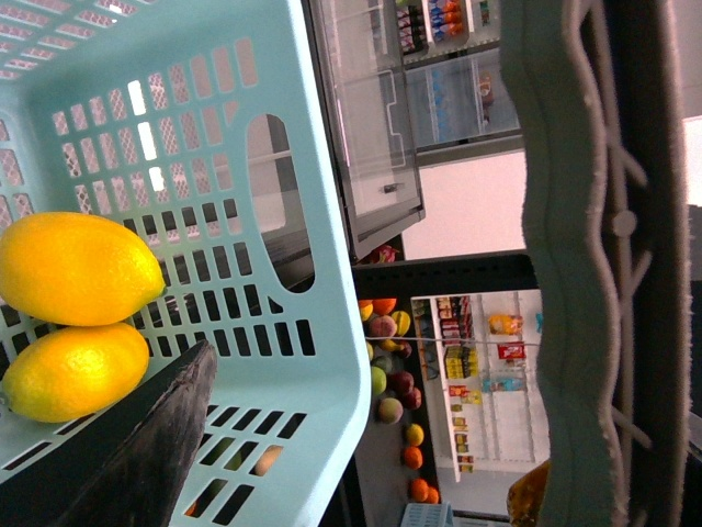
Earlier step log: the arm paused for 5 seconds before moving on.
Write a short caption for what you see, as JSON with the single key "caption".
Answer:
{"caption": "Two yellow lemons in a light turquoise basket, with fruit and stocked shelves in the background"}
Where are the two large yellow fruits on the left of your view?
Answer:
They are in the light turquoise plastic basket.
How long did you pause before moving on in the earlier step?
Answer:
5 seconds
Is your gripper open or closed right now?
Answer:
Open
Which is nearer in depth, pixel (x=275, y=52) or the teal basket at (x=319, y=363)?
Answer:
pixel (x=275, y=52)
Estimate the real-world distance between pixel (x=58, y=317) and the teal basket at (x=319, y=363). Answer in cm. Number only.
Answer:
15.5
